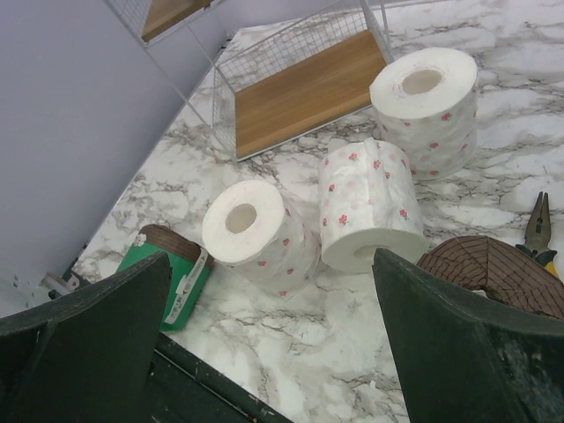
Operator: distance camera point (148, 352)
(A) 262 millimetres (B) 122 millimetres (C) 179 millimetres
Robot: (B)
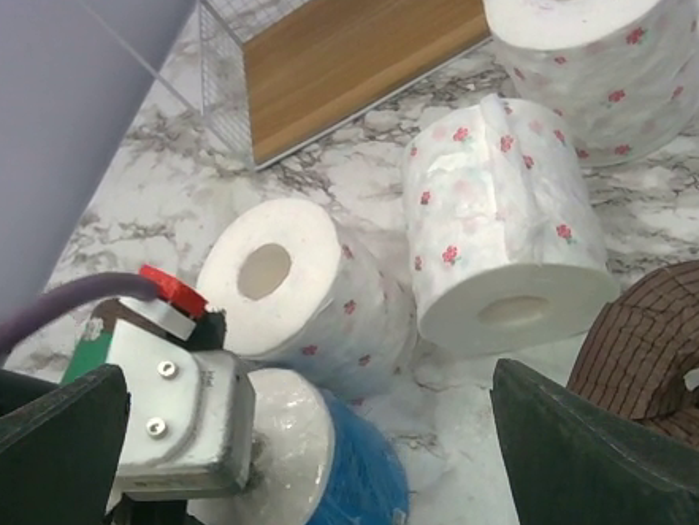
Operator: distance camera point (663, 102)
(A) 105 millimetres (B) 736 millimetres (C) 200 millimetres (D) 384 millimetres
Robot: (D)
